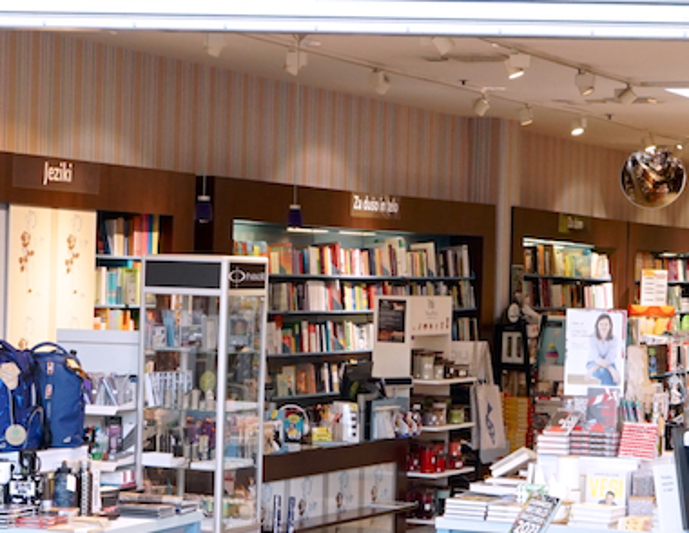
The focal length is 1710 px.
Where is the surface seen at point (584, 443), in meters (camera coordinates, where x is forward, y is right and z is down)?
(7.61, 1.07, 0.79)

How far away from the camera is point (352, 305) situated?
11.8 m

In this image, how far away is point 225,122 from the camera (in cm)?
1129

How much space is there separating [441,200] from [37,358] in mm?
5850

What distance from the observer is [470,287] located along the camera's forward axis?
44.1ft

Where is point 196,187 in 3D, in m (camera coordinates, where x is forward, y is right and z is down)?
(10.46, -0.90, -0.48)

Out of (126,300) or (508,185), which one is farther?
(508,185)

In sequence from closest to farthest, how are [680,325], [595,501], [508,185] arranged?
1. [595,501]
2. [508,185]
3. [680,325]

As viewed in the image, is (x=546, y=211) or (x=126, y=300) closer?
(x=126, y=300)

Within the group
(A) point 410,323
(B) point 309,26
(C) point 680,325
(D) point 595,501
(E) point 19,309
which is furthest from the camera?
(C) point 680,325

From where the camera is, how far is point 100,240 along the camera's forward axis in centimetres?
1040

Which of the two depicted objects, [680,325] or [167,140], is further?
[680,325]

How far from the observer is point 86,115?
1003 cm

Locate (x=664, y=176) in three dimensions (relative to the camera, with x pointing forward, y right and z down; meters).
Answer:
(11.15, 2.10, -0.59)

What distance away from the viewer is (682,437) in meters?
7.72

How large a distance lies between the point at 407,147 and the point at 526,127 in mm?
1842

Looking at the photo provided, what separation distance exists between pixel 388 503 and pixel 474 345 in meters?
1.88

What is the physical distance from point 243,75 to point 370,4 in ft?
27.8

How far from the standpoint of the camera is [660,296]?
9.38 meters

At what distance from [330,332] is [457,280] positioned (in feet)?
7.17

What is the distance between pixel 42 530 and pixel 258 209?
391cm

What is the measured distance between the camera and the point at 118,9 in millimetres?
3042

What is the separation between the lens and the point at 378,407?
1124 cm
